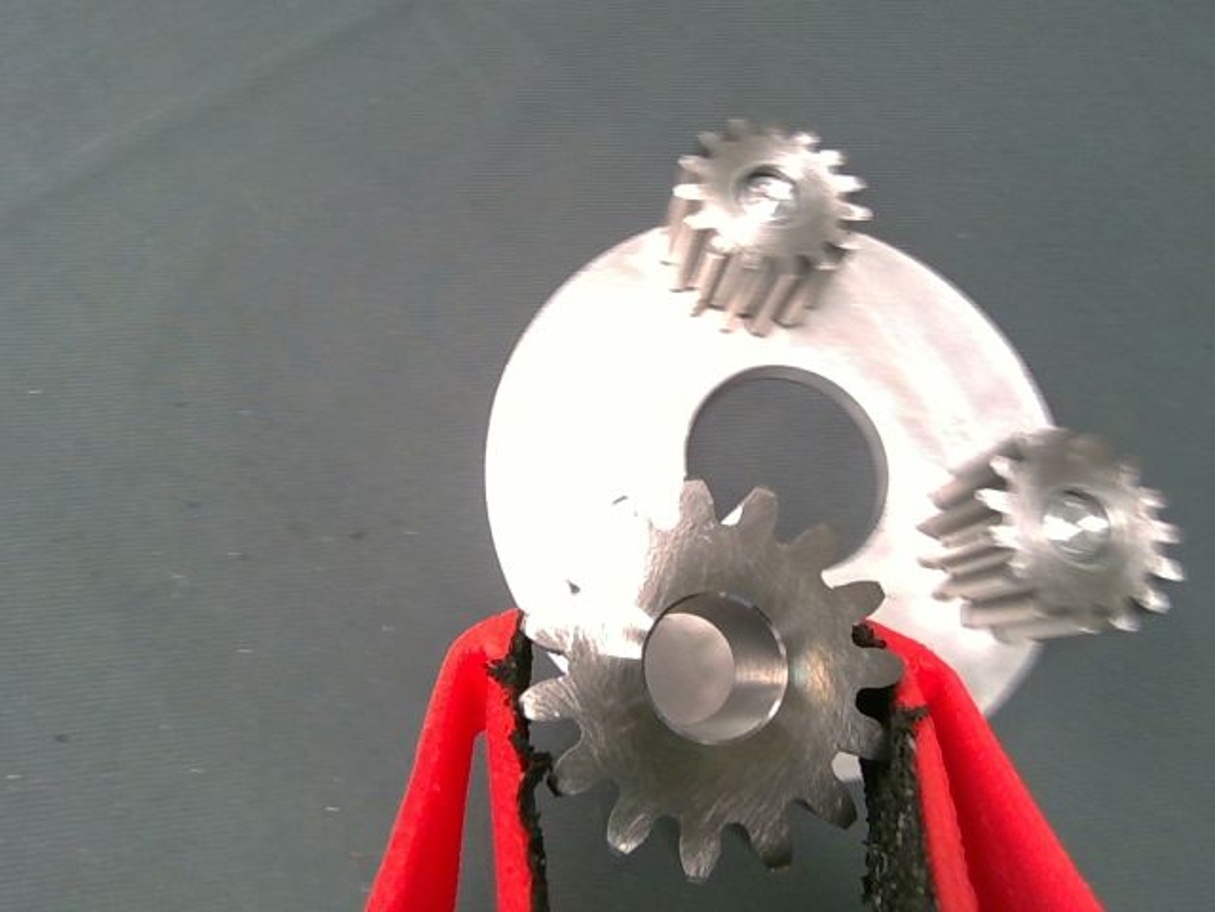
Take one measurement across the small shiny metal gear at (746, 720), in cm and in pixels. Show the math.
Real span: about 3.5 cm
Edge pixels: (610, 561), (833, 822)
Apparent span = sqrt((833 - 610)^2 + (822 - 561)^2) = 343 px
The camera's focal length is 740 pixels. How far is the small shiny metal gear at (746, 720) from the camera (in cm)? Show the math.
Distance from the camera = focal length * real span / apparent span = 740 * 3.5 / 343 = 7.6 cm
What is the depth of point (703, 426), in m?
0.177
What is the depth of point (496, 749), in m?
0.075
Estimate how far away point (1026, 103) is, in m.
0.217
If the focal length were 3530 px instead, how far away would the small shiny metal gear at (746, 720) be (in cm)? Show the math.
Distance from the camera = focal length * real span / apparent span = 3530 * 3.5 / 343 = 36.0 cm
